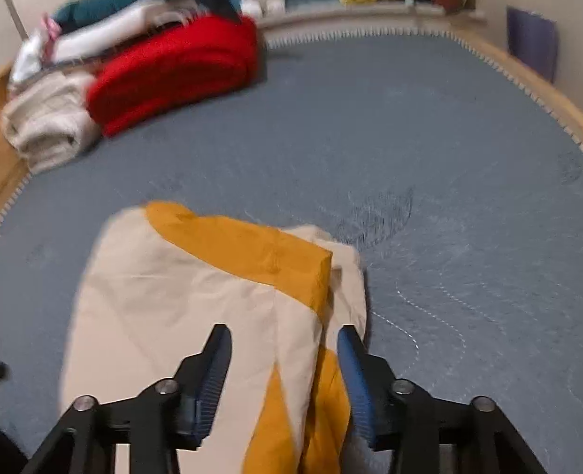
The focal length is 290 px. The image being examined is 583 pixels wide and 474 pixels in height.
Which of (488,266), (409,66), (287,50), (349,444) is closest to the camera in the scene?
(349,444)

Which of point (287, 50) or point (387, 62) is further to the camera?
point (287, 50)

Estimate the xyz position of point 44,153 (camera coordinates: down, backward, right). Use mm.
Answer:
(-369, -843, -1027)

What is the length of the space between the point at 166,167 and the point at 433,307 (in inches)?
22.36

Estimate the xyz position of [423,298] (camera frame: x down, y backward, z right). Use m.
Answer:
(0.063, -0.276, 0.140)

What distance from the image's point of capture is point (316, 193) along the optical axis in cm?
41.2

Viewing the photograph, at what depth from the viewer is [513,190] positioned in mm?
330

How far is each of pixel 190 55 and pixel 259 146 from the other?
0.408 metres

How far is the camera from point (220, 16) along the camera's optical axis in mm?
720

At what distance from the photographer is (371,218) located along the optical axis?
14.11 inches

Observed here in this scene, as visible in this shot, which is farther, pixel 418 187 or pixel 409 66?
pixel 409 66

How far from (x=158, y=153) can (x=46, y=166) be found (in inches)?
30.63

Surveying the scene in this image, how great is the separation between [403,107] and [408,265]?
38.0cm

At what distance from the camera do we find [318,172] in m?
0.441

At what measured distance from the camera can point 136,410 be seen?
6.2 centimetres

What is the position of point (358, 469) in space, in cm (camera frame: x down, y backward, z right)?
(19.6, -18.2, 6.0)

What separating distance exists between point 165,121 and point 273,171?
52.1 centimetres

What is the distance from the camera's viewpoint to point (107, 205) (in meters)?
0.559

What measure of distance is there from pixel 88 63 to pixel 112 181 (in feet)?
1.833

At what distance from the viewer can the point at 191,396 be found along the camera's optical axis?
0.237ft

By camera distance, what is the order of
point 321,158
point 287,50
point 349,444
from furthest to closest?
point 287,50
point 321,158
point 349,444

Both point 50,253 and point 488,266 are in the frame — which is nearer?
point 488,266

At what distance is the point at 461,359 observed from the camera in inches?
8.90
